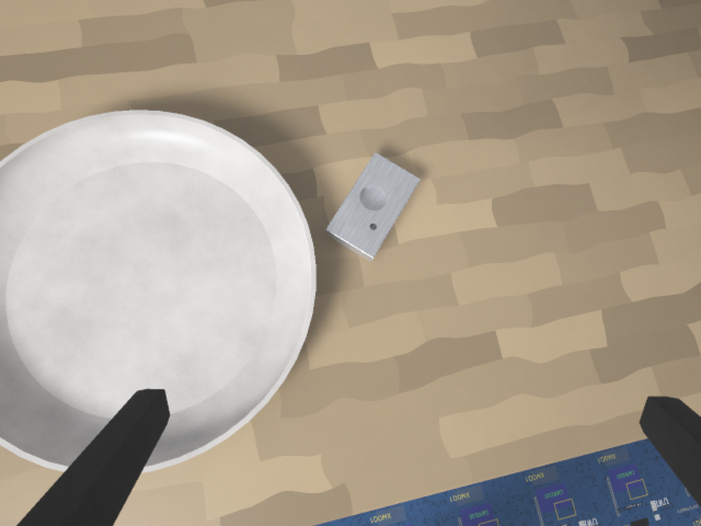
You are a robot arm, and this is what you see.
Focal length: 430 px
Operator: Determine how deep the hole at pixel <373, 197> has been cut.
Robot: ~8 millimeters
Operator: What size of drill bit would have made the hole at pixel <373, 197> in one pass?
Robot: ~21 millimeters
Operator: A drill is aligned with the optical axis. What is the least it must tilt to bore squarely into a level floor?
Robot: ~13°
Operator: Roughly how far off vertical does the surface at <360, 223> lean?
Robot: ~90°
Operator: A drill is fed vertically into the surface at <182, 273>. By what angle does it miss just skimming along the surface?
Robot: ~90°
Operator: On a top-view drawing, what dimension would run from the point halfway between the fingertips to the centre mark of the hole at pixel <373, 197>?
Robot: ~133 millimeters
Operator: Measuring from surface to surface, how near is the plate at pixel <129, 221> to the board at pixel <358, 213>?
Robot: ~17 millimeters
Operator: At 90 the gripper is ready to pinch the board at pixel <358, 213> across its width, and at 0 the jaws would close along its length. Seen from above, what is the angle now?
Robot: ~60°
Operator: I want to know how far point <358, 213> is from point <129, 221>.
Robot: ~174 millimeters
